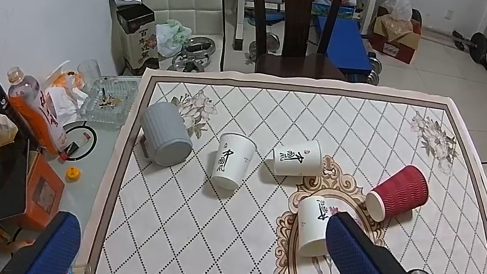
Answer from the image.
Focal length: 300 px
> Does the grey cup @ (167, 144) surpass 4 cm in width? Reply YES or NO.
YES.
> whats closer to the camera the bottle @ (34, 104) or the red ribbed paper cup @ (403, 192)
The red ribbed paper cup sits closer.
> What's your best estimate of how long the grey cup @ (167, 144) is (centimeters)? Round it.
Maybe 13 cm.
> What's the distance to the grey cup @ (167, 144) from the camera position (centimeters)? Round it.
The camera is 54 cm from the grey cup @ (167, 144).
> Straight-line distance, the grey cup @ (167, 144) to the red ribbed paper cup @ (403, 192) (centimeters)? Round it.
About 44 cm apart.
